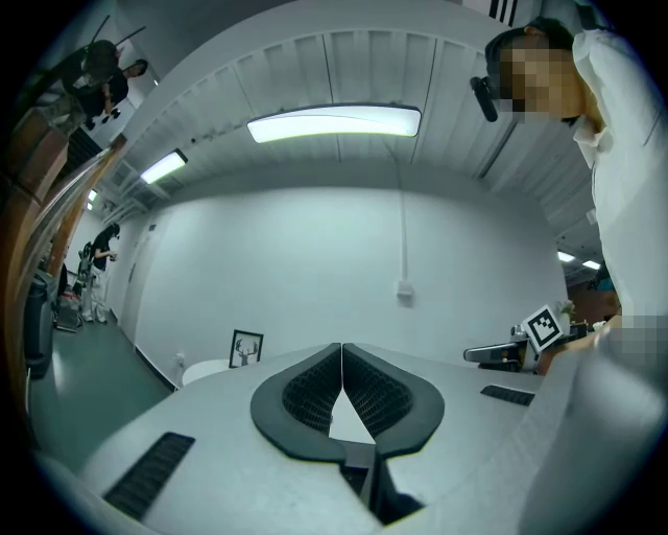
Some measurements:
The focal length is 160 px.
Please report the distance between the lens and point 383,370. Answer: 0.071 m
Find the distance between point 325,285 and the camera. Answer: 1.044 m
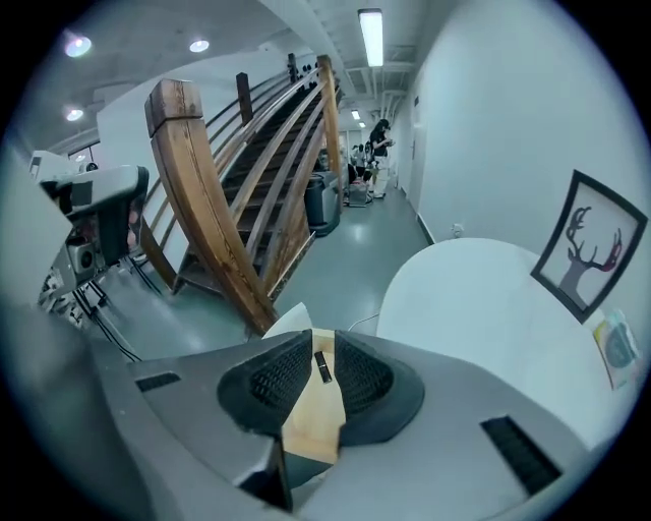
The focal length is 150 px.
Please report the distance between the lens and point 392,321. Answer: 0.161 m
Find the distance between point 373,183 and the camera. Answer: 3.015 m
